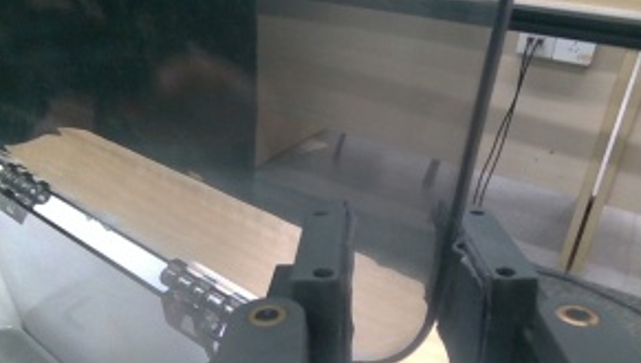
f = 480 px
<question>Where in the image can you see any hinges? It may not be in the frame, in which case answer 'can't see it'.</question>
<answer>201,287</answer>
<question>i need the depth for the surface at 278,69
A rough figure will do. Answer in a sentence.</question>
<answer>The photo places the surface at 278,69 at a depth of 0.10 m.</answer>
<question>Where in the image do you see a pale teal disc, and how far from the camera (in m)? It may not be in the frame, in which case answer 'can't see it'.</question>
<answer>can't see it</answer>
